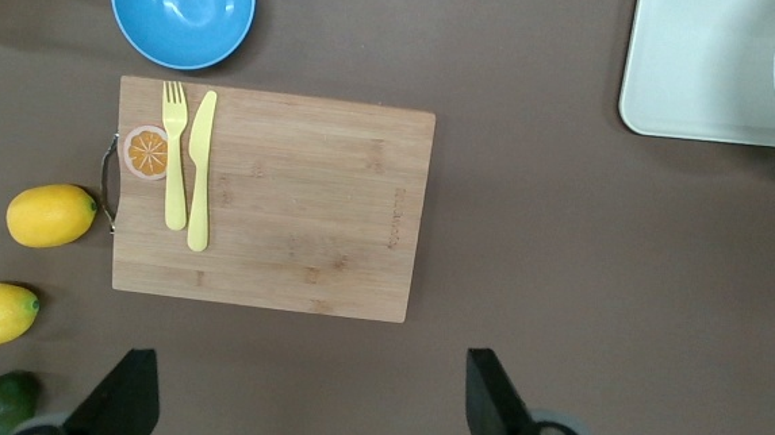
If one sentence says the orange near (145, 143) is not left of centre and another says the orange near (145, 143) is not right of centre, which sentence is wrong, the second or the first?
the first
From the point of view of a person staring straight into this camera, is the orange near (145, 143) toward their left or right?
right
